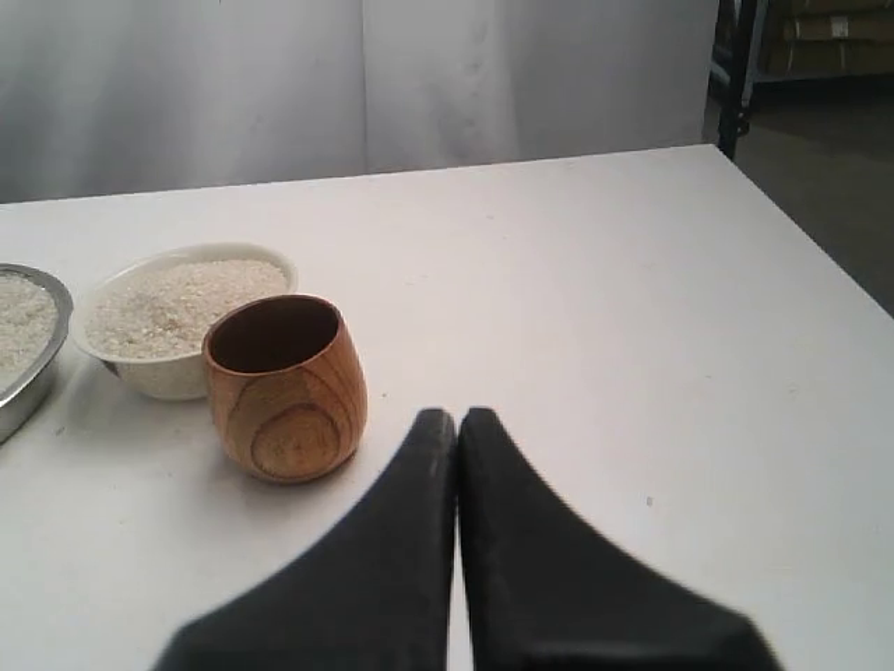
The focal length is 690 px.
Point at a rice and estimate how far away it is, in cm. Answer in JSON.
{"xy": [159, 315], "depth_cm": 37.2}
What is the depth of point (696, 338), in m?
0.425
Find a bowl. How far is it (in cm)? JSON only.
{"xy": [169, 378], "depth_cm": 37.0}
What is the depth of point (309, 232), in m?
0.575
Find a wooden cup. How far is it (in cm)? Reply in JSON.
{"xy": [287, 387], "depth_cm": 30.9}
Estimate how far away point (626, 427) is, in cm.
36.6
